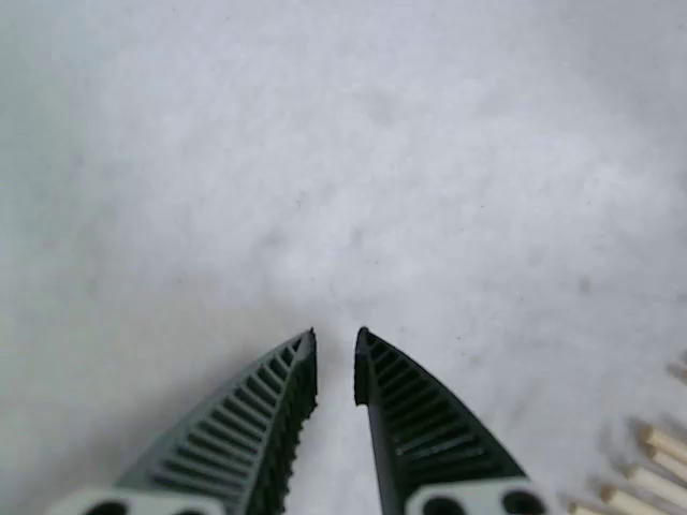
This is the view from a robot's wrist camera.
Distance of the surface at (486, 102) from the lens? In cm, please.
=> 16.7
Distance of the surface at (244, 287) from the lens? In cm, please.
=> 13.9
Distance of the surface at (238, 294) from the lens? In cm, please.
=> 13.8
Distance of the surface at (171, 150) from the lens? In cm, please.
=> 14.7
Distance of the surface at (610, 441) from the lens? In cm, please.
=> 14.1
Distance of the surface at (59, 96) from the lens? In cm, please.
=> 14.6
